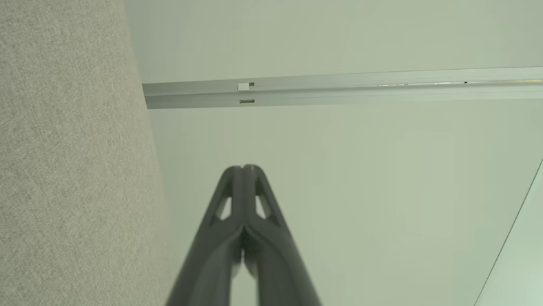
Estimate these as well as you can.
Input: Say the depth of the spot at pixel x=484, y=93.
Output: 0.776 m
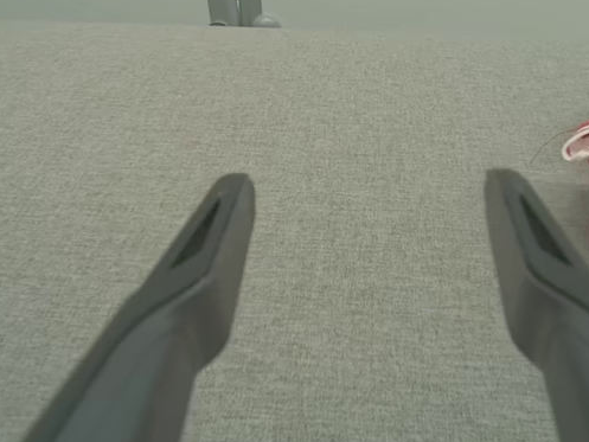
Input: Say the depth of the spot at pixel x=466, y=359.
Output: 0.212 m
